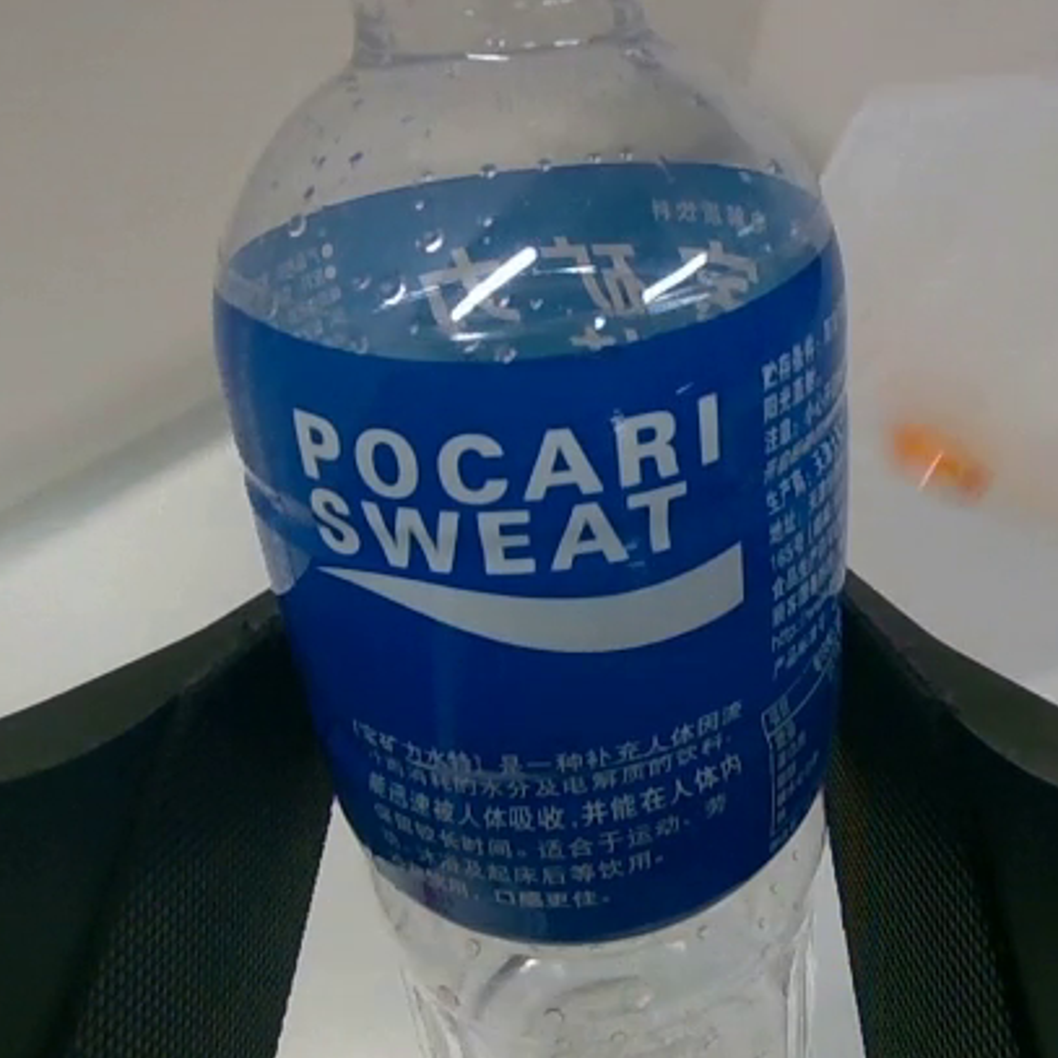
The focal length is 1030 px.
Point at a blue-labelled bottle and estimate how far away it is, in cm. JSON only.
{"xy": [529, 313], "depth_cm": 7.6}
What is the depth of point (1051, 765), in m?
0.073
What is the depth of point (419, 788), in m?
0.095
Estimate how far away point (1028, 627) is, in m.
0.534
